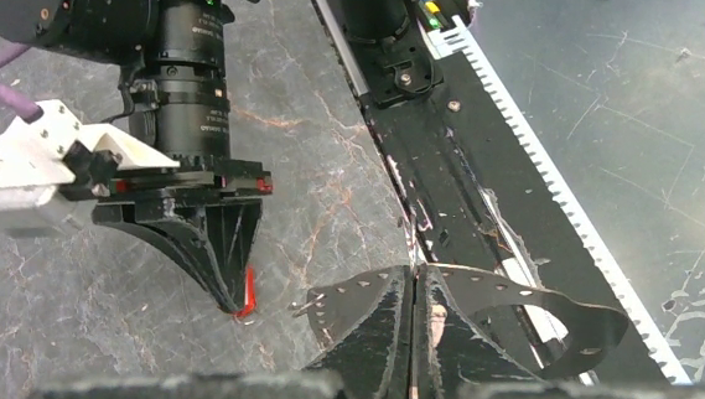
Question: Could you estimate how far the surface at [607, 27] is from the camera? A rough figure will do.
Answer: 50 centimeters

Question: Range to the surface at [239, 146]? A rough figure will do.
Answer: 52 centimeters

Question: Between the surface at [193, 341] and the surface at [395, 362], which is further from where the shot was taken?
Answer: the surface at [193, 341]

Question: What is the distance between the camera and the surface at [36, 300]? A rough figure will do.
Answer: 48 centimeters

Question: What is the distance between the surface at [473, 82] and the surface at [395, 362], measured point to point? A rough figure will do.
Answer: 45 centimeters

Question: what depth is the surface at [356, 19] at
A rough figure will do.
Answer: 50 centimeters

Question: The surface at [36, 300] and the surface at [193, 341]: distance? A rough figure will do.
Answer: 15 centimeters

